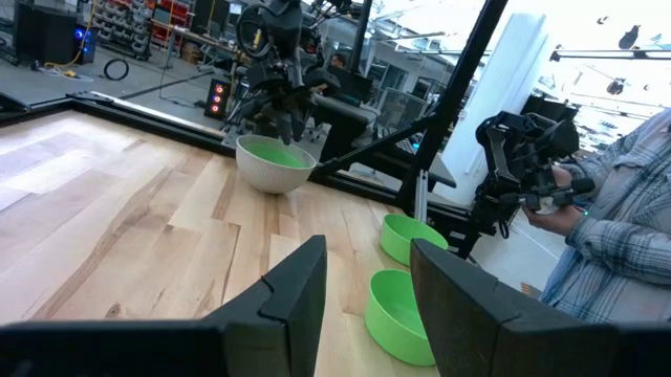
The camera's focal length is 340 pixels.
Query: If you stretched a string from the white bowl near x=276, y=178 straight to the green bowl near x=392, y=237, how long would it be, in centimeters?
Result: Estimated: 21.8 centimeters.
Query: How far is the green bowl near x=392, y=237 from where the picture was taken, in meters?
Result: 0.564 meters.
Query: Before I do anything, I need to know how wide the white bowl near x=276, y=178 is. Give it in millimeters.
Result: Around 128 millimeters across.
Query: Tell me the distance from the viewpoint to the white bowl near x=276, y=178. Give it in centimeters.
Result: It's 57.3 centimeters away.
